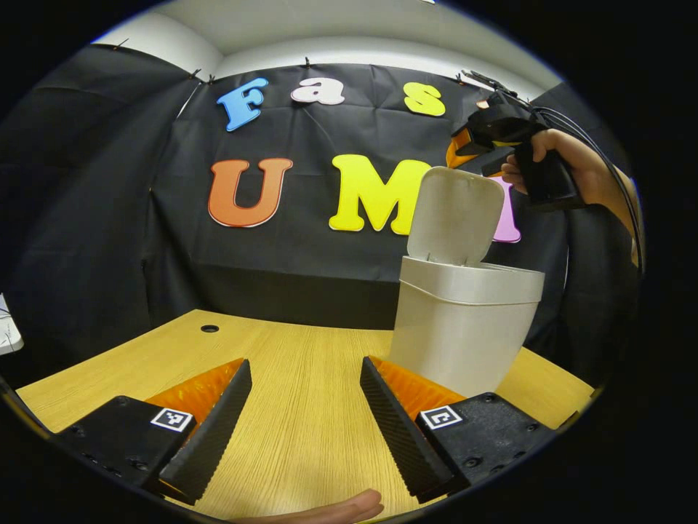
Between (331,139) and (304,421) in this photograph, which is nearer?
(304,421)

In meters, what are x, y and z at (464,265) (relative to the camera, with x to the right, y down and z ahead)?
(0.240, 0.006, 0.436)

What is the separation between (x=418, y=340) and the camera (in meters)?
0.296

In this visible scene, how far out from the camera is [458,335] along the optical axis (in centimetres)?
23.7

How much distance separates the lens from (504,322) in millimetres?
236

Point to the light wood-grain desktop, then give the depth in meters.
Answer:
(297, 349), 0.498 meters

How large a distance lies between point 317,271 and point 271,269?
144mm

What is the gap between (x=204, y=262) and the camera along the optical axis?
2.146 ft

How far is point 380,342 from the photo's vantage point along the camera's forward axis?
618 millimetres

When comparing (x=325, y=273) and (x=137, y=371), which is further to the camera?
(x=325, y=273)

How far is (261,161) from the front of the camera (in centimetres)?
69.1

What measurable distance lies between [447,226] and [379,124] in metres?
0.644

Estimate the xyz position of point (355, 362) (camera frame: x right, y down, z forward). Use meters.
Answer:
(0.021, 0.254, 0.477)

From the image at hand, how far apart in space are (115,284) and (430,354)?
2.821 feet

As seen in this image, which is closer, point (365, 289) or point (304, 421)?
point (304, 421)

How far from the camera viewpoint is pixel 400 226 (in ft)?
2.491

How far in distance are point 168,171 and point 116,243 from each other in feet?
1.120

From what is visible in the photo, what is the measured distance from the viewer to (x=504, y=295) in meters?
0.231
